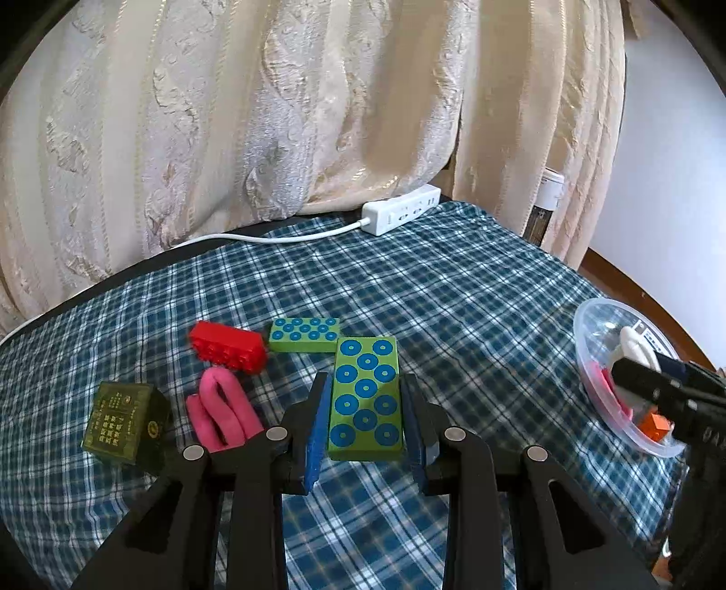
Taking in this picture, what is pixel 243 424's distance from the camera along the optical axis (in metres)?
0.164

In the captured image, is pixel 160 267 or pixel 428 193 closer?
pixel 160 267

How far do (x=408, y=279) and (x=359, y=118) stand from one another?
0.287m

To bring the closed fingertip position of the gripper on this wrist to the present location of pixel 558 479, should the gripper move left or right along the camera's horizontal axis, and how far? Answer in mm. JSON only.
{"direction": "right", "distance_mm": 51}

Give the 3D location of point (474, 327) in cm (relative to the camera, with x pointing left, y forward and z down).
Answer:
(-11.1, 26.3, 2.1)

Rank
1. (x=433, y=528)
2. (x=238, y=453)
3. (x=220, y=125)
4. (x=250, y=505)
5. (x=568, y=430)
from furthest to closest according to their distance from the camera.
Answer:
(x=220, y=125), (x=568, y=430), (x=433, y=528), (x=238, y=453), (x=250, y=505)

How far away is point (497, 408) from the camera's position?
197 mm

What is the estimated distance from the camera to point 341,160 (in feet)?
1.325

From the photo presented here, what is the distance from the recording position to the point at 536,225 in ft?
2.009

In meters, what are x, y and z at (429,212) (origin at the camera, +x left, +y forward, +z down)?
(-0.118, 0.465, -0.166)

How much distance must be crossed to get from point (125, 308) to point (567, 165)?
3.642 ft

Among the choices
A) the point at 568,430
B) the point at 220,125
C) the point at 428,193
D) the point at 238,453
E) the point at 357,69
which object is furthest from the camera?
the point at 428,193

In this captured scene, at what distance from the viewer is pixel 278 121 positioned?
0.844 feet

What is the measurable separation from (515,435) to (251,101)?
16.13 inches

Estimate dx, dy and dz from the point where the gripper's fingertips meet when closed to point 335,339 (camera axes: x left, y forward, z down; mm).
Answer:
(22, 99, -8)

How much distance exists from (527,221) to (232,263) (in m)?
0.663

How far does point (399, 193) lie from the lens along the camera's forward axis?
392 mm

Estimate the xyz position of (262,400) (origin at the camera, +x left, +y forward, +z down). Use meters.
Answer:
(0.076, 0.196, 0.072)

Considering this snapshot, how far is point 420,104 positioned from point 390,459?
411 millimetres

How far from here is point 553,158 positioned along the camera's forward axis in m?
0.641

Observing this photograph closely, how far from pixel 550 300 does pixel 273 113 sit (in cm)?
40.6

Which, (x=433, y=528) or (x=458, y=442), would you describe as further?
(x=433, y=528)

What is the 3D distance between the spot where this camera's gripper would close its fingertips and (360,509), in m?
0.091

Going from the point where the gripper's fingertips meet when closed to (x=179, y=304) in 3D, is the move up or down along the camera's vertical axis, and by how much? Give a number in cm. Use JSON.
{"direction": "up", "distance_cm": 3.7}

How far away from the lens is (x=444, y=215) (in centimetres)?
47.9

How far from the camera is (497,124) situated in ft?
1.477

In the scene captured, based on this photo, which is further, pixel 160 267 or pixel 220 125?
pixel 160 267
